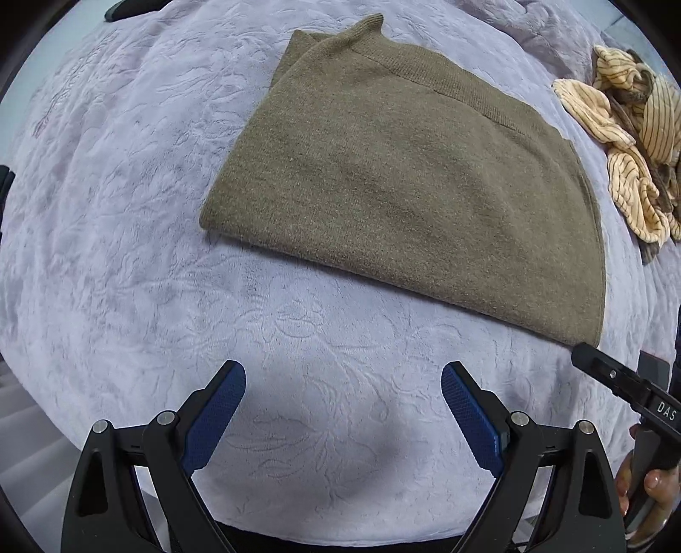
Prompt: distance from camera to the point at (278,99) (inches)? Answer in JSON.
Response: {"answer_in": 6.5}

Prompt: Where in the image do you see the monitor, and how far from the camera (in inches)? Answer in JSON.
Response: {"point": null, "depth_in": null}

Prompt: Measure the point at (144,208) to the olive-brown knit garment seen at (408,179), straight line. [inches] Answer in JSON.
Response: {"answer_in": 8.1}

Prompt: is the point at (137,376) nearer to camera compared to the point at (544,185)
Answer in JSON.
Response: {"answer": true}

